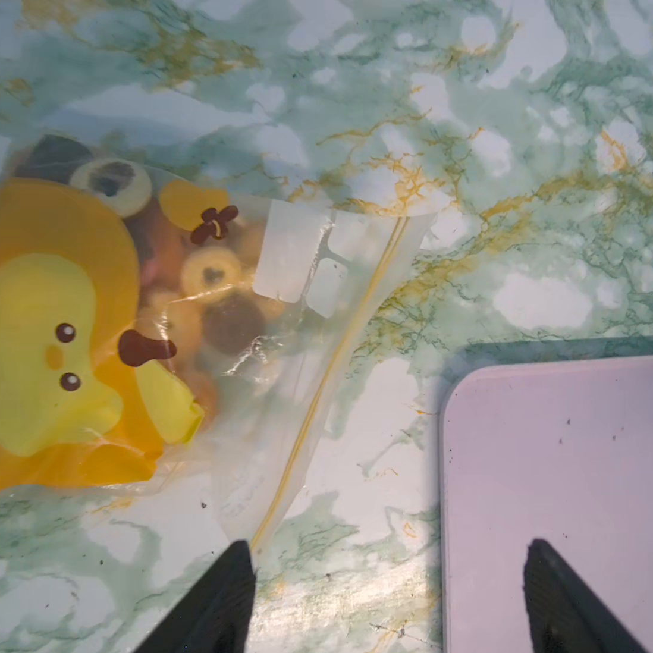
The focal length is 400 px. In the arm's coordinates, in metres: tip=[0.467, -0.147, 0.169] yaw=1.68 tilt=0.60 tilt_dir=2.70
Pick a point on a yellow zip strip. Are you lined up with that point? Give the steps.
Yellow zip strip: pixel (313, 407)
Spot straight below the gripper: (294, 434)
Gap right in the picture ≈ 0.011 m
Gap up in the picture ≈ 0.015 m
Picture right, in the arm's axes = (cos(yaw), sin(yaw)) = (cos(1.68), sin(1.68)) = (-0.109, 0.994)
Picture up, in the arm's axes = (-sin(yaw), cos(yaw)) = (-0.994, -0.109)
Move = gap right · picture right + gap up · picture up = 0.011 · (-0.109, 0.994) + 0.015 · (-0.994, -0.109) = (-0.016, 0.009) m
New position = tip + move = (0.467, -0.147) + (-0.016, 0.009) = (0.451, -0.138) m
Length of the move = √((-0.016)² + 0.009²) = 0.018 m
Lined up (within 0.02 m)? 0.018 < 0.02, so yes
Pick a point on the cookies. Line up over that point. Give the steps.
Cookies: pixel (219, 272)
Spot straight below the gripper: (294, 434)
Gap right in the picture ≈ -0.042 m
Gap up in the picture ≈ 0.084 m
Picture right, in the arm's axes = (cos(yaw), sin(yaw)) = (cos(1.68), sin(1.68)) = (-0.109, 0.994)
Picture up, in the arm's axes = (-sin(yaw), cos(yaw)) = (-0.994, -0.109)
Move = gap right · picture right + gap up · picture up = -0.042 · (-0.109, 0.994) + 0.084 · (-0.994, -0.109) = (-0.079, -0.051) m
New position = tip + move = (0.467, -0.147) + (-0.079, -0.051) = (0.388, -0.198) m
Length of the move = √((-0.079)² + (-0.051)²) = 0.094 m
Lined up to begin with (within 0.02 m)? 0.094 ≥ 0.02, so no
